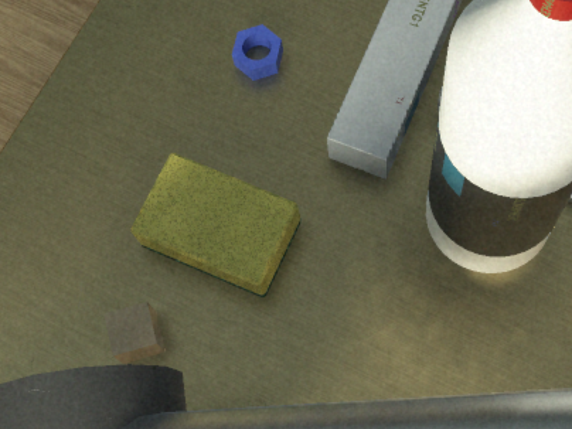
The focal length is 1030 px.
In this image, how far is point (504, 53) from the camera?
17.74 inches

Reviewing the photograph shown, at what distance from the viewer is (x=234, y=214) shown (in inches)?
26.89

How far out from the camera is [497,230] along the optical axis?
601 mm

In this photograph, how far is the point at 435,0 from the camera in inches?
28.28

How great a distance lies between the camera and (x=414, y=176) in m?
0.718

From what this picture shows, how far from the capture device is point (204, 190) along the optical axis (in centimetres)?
69.0
